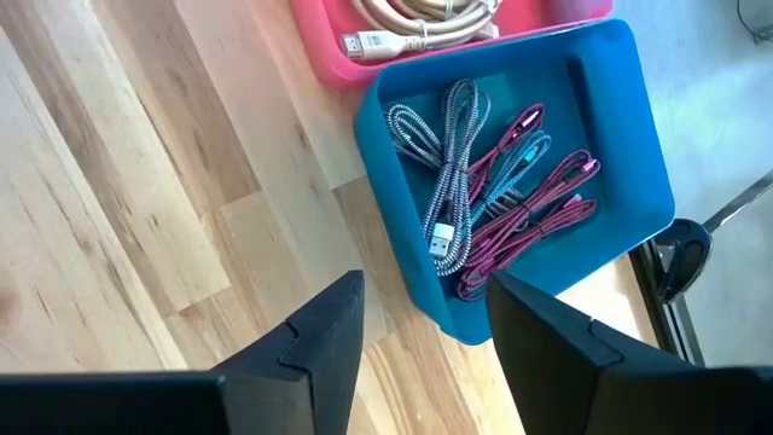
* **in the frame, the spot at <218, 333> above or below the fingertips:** below
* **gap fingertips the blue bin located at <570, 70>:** 35.9cm
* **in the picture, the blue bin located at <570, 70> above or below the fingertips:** above
